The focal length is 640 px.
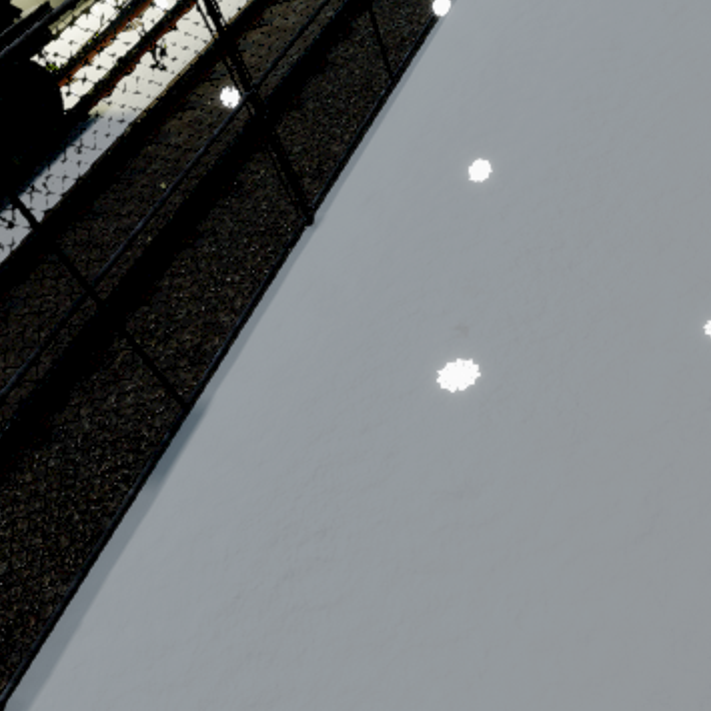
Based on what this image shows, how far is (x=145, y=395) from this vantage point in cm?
441

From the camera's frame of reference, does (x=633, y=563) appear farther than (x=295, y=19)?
No

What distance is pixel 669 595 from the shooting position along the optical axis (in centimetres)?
268

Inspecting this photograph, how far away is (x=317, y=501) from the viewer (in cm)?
340

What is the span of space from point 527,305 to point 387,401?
115cm

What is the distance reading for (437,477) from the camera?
11.3ft

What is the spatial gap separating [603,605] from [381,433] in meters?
1.44

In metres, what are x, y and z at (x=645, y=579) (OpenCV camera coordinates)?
(1.26, 0.99, 2.77)

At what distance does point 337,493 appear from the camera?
3.42 metres

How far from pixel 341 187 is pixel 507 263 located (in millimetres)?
1860

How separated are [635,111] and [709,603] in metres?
4.12

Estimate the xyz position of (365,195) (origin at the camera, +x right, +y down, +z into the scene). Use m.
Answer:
(0.06, -1.25, 5.42)

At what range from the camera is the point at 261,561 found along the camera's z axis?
3.28 meters

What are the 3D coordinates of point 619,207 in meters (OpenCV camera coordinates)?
(1.79, -0.97, 4.68)

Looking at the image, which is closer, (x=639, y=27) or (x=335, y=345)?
(x=335, y=345)

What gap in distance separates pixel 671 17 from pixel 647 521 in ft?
17.1

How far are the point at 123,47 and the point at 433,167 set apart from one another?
9.63 m

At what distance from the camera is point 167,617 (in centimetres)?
320

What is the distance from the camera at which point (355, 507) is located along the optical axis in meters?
3.35

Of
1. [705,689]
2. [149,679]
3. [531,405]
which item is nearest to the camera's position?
[705,689]

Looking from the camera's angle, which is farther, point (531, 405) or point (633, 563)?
point (531, 405)

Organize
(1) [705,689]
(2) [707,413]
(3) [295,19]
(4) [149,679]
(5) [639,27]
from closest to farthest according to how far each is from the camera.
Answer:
1. (1) [705,689]
2. (4) [149,679]
3. (2) [707,413]
4. (5) [639,27]
5. (3) [295,19]

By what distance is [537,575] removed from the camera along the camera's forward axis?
116 inches
